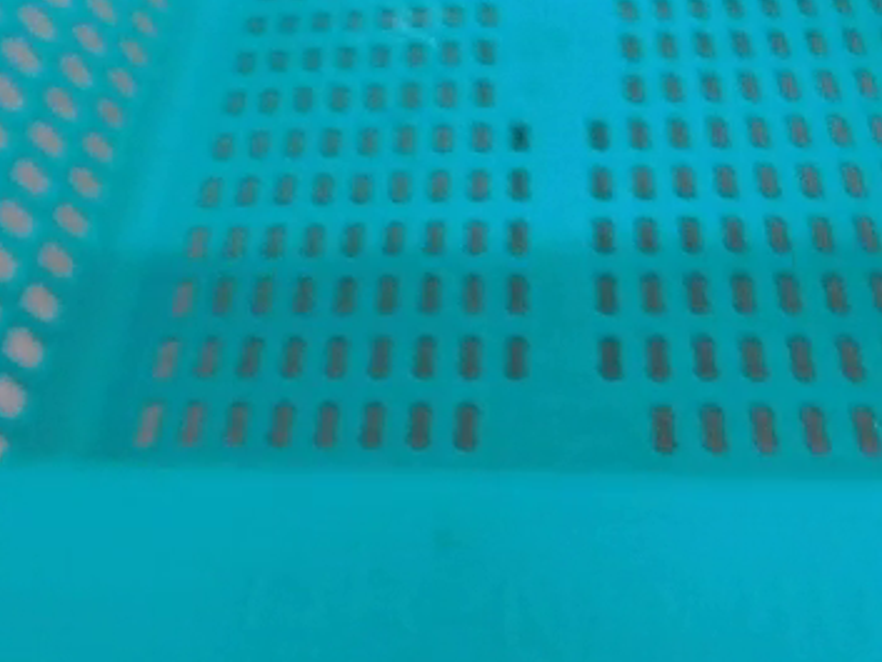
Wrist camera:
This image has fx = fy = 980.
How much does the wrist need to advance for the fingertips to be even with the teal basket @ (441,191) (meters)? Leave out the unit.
0.149
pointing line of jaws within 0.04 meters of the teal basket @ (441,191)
yes
